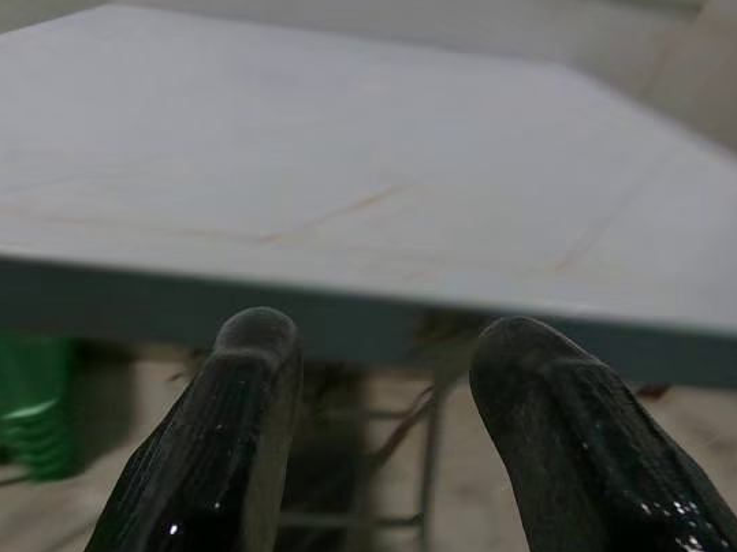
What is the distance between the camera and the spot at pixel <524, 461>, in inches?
Roughly 3.3 in.
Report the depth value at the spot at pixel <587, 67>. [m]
Roughly 0.975 m.
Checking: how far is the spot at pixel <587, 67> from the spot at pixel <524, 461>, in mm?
Roughly 1034 mm.
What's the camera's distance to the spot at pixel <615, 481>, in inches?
Roughly 2.4 in.
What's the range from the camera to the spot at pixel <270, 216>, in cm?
Roughly 27.9 cm.
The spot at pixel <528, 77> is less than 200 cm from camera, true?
Yep.
